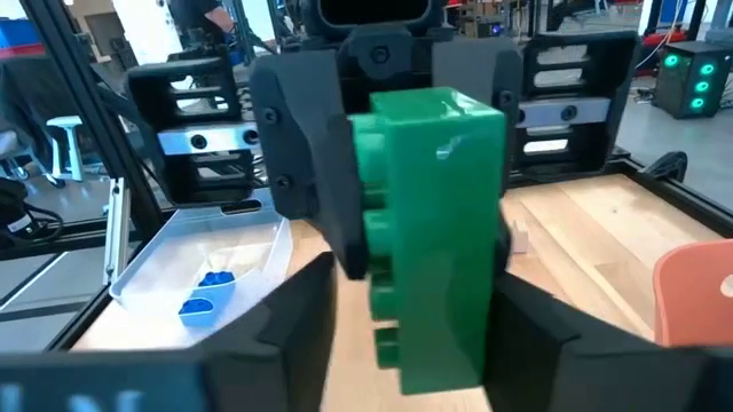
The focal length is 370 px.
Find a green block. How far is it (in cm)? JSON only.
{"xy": [428, 137], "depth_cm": 6.4}
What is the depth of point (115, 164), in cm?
52.3
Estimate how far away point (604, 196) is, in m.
0.492
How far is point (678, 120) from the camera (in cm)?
282.3
